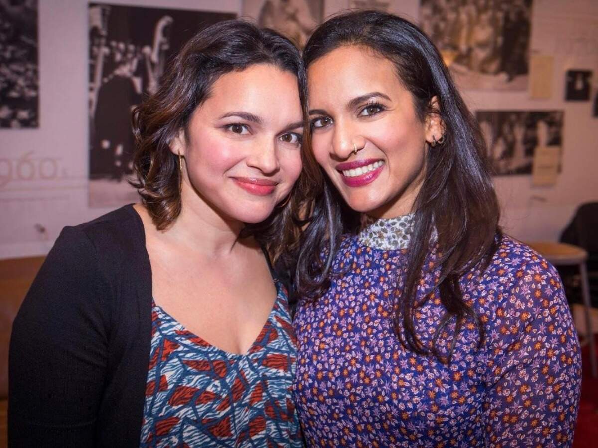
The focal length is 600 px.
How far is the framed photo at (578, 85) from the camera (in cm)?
489.8
